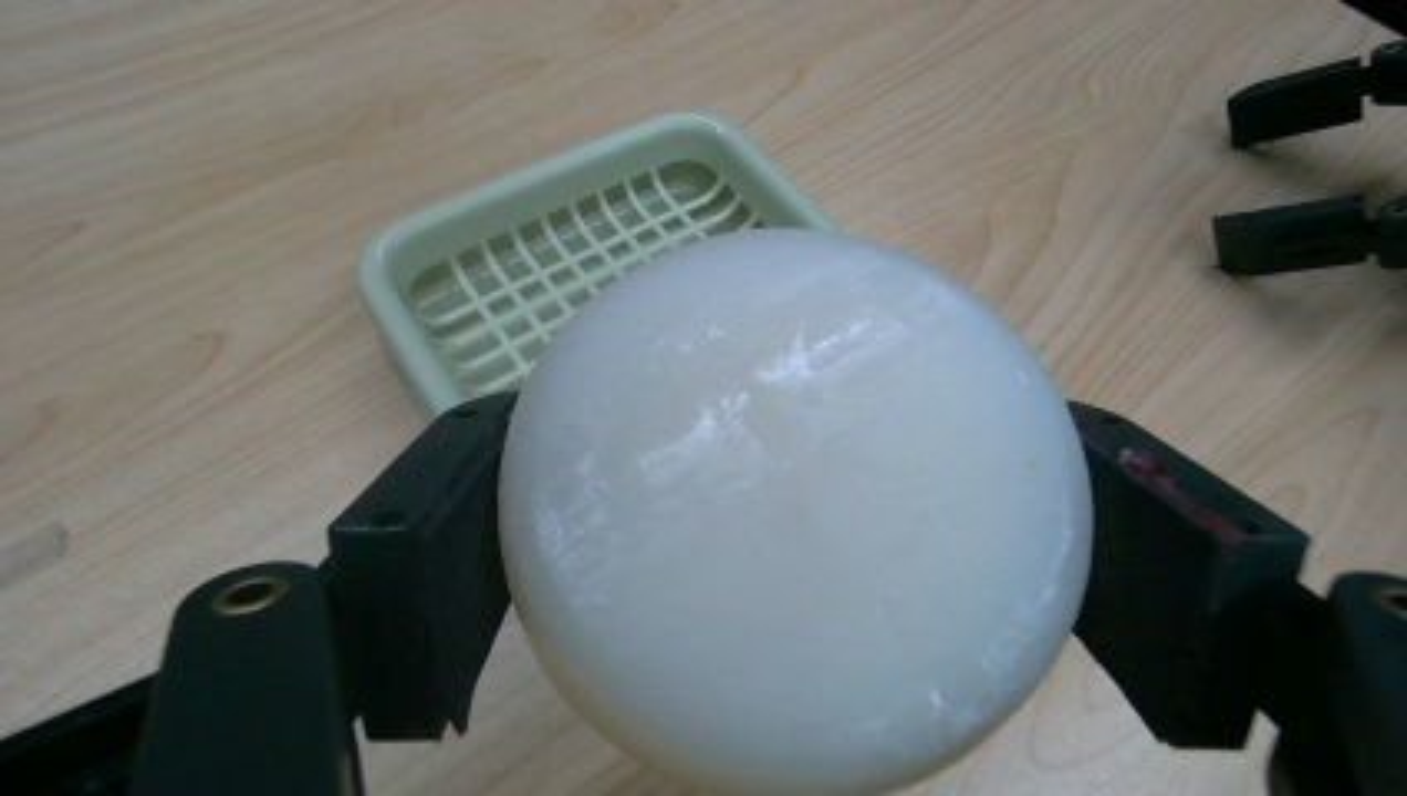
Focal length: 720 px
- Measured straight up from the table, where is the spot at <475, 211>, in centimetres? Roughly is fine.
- Its height is 3 centimeters.
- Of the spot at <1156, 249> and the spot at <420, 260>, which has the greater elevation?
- The spot at <420, 260> is higher.
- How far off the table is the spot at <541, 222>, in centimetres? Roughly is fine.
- Its height is 2 centimeters.
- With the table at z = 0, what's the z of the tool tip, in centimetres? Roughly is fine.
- The tips are 8 centimeters up.
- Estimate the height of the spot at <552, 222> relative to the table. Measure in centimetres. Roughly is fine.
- It's 2 centimeters up.
